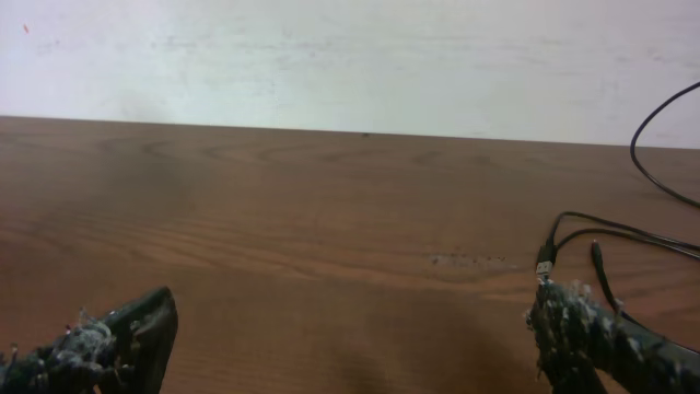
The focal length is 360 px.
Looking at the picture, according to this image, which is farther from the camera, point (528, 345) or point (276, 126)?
point (276, 126)

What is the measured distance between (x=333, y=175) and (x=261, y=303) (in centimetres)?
23.0

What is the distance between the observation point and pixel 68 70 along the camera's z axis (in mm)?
656

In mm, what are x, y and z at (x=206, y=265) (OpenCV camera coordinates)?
(-139, 69, 351)

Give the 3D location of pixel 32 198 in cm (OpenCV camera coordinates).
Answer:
(-41.4, 0.4, 46.3)

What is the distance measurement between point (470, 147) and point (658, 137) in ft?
0.950

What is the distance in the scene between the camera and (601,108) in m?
0.541

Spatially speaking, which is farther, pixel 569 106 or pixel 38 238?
pixel 569 106

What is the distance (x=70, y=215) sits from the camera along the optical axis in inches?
16.92

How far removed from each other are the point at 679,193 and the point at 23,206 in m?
0.830

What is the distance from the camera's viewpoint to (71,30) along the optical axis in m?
0.613

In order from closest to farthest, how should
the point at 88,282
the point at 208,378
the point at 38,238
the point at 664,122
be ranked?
the point at 208,378, the point at 88,282, the point at 38,238, the point at 664,122

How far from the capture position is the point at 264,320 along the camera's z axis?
0.296 meters

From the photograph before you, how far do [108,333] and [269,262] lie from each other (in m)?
0.287

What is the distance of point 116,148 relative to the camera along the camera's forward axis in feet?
1.937

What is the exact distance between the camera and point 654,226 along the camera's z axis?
1.272 ft

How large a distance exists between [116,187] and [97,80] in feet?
1.005

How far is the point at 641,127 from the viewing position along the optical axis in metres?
0.544

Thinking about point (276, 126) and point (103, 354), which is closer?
point (103, 354)

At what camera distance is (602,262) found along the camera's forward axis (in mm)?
343

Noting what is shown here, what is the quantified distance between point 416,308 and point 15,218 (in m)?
0.480

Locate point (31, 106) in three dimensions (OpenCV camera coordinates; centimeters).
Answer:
(-63.9, -18.0, 71.3)

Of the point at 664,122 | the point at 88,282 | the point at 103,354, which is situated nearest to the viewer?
the point at 103,354
